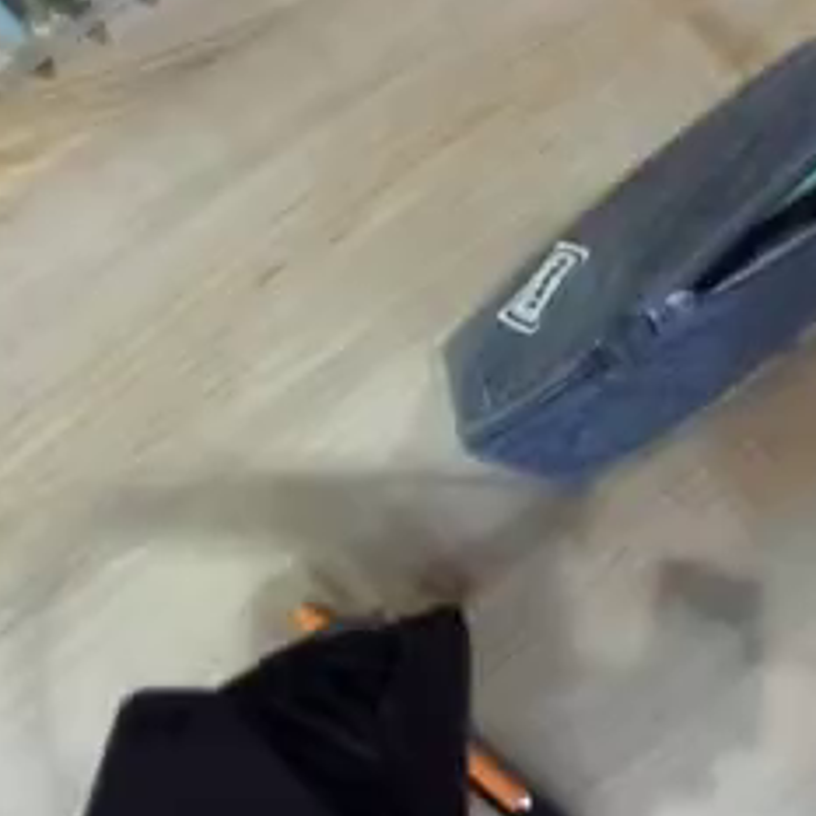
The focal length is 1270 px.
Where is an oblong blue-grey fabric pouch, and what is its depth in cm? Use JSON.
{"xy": [712, 257], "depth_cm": 41.7}
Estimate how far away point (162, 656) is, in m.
0.48
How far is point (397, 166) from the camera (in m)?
0.51
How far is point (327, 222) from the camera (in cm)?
50.1
